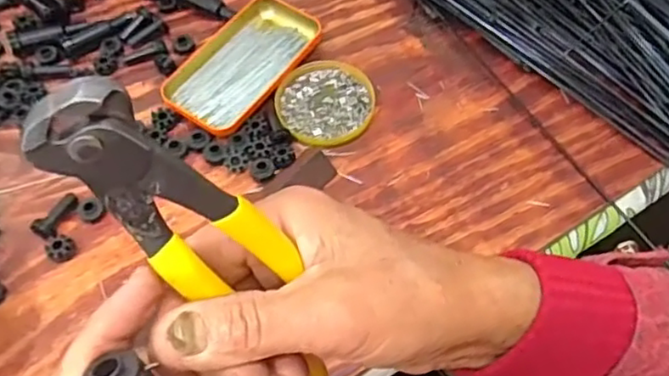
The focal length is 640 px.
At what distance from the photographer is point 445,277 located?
23.4cm

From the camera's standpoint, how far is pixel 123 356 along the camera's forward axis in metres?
0.217

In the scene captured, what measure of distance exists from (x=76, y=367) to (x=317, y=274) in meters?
0.083

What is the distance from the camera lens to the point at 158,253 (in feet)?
0.725

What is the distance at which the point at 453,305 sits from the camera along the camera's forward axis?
232 millimetres

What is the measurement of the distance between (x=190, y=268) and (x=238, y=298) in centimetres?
1.9

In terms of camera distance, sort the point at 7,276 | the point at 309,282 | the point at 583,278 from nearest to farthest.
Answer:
1. the point at 309,282
2. the point at 583,278
3. the point at 7,276

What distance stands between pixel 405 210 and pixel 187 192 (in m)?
0.323

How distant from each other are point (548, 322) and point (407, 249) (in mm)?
67

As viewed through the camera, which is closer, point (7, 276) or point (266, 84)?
point (7, 276)

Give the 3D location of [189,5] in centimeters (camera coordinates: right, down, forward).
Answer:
(-13.9, -17.7, 62.8)

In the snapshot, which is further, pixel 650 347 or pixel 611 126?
pixel 611 126

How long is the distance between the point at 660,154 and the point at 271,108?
337 millimetres

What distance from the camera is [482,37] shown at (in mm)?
589

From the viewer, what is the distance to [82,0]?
2.096 feet

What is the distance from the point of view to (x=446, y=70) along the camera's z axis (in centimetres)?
58.0

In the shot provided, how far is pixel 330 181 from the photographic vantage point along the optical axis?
0.519 m

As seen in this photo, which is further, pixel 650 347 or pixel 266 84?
pixel 266 84

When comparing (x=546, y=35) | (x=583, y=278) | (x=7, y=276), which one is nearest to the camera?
(x=583, y=278)

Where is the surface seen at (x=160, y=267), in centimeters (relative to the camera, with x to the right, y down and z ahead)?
(-5.8, 2.7, 22.2)

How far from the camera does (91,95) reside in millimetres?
177

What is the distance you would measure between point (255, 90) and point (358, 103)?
9.5 cm

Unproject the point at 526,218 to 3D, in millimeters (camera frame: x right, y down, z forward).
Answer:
(153, 24, 498)
